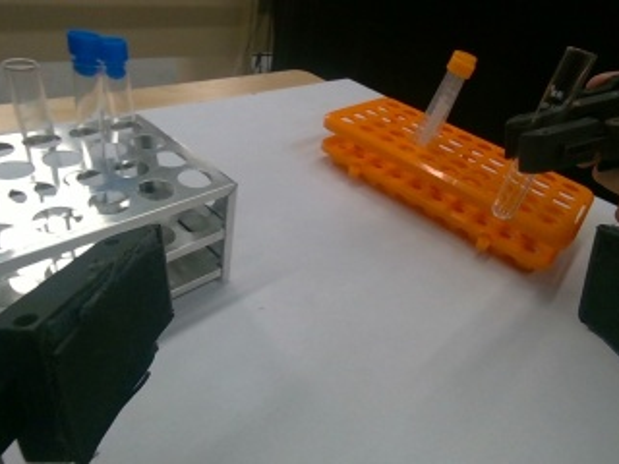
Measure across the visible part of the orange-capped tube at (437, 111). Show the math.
True size ≈ 8.3 cm
Opposite edges: (422, 143), (467, 53)
Size in pixels = √((467 - 422)² + (143 - 53)²) = 101 px
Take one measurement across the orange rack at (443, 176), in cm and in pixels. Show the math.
True size ≈ 23.6 cm
Opposite edges: (326, 122), (573, 237)
Size in pixels = √((573 - 326)² + (237 - 122)²) = 272 px
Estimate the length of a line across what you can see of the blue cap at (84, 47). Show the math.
True size ≈ 2.1 cm
Opposite edges: (84, 31), (84, 74)
Size in pixels = 74 - 31 = 43 px
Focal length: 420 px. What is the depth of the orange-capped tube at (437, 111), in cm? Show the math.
Depth = focal length × true size / size in pixels = 420 × 8.3 / 101 = 34.5 cm
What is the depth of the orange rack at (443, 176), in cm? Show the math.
Depth = focal length × true size / size in pixels = 420 × 23.6 / 272 = 36.4 cm
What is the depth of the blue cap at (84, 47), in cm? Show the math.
Depth = focal length × true size / size in pixels = 420 × 2.1 / 43 = 20.5 cm
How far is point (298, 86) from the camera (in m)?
0.659
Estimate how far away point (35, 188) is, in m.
0.195
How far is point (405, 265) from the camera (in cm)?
32.8
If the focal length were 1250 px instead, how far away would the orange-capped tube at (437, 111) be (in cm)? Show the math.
Depth = focal length × true size / size in pixels = 1250 × 8.3 / 101 = 102.7 cm
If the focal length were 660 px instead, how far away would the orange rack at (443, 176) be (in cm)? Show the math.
Depth = focal length × true size / size in pixels = 660 × 23.6 / 272 = 57.3 cm
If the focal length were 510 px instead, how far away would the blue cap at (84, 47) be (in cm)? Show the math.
Depth = focal length × true size / size in pixels = 510 × 2.1 / 43 = 24.9 cm
